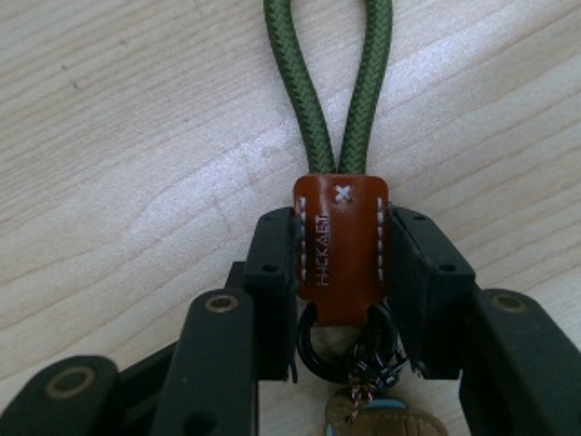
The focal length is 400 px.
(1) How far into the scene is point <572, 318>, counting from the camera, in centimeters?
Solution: Somewhere near 10.9 centimeters.
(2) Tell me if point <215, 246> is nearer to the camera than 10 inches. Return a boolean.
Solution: True
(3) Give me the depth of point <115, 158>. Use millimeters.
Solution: About 115 millimeters from the camera.
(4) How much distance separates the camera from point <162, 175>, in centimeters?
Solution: Roughly 11.5 centimeters.
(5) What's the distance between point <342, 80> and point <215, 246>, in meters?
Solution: Somewhere around 0.059 meters.
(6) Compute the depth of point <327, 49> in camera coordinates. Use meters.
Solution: Somewhere near 0.109 meters.
